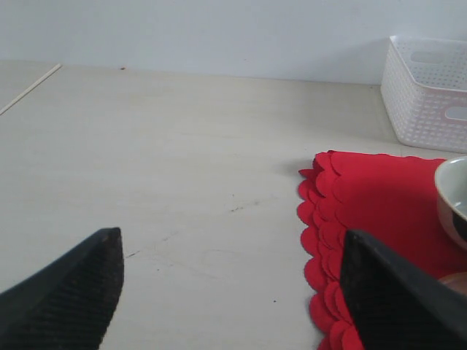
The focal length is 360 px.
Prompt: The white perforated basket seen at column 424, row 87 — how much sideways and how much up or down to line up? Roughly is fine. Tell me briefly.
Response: The offset is 21 centimetres right and 1 centimetre up.

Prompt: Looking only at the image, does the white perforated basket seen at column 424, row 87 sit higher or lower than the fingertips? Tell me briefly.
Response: In the image, the white perforated basket seen at column 424, row 87 appears higher than the fingertips.

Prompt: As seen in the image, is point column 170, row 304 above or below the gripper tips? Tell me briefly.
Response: Point column 170, row 304 appears below the gripper tips in the image.

